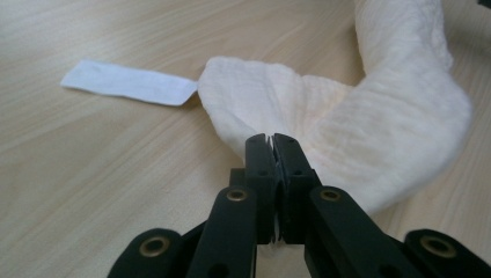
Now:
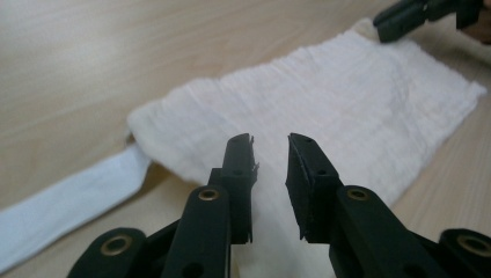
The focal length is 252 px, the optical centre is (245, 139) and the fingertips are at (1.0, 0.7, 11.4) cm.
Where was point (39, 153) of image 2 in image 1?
[21, 179]
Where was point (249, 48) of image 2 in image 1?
[251, 46]
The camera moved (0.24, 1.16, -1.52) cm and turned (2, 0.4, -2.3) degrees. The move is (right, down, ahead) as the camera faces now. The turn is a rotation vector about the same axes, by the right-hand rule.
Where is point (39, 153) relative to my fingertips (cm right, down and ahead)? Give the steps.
In image 1: (21, 179)
Lens distortion: small
Without the rotation = (21, 179) rotated by (-2, -0.4, 2.3) degrees = (15, 179)
Shift in y = 179 − 153 = 26 px
Pixels from centre = 179 − 139 = 40 px
Depth = (focal length × move down − pixels from centre × move ahead) / shift = (252 × 1.16 − 40 × (-1.52)) / 26 = (292.32 − (-60.8)) / 26 = 353.12 / 26 = 13.6 cm
Right of the camera = (x − centre x) × depth / focal length = (39 − 245) × 13.6 / 252 = -11.1 cm
Down from the camera = (y − centre y) × depth / focal length = (153 − 139) × 13.6 / 252 = 0.8 cm
Offset = (right, down, depth) − fingertips = (-11.1, 0.8, 13.6) − (1.0, 0.7, 11.4) = (-12.1, 0.1, 2.2) cm
Would the fingertips close on that exact spot? no
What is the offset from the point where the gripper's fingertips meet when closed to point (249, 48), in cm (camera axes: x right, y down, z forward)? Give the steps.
In image 1: (251, 46)
Lens distortion: small
Without the rotation = (251, 46) rotated by (-2, -0.4, 2.3) degrees = (253, 56)
Shift in y = 56 − 48 = 8 px, too small to triangulate
Depth by eye ≈ 22.3 cm
Right of the camera = (x − centre x) × depth / focal length = (249 − 245) × 22.3 / 252 = 0.4 cm
Down from the camera = (y − centre y) × depth / focal length = (48 − 139) × 22.3 / 252 = -8.1 cm
Offset = (right, down, depth) − fingertips = (0.4, -8.1, 22.3) − (1.0, 0.7, 11.4) = (-0.6, -8.8, 10.9) cm
Would the fingertips close on that exact spot? no
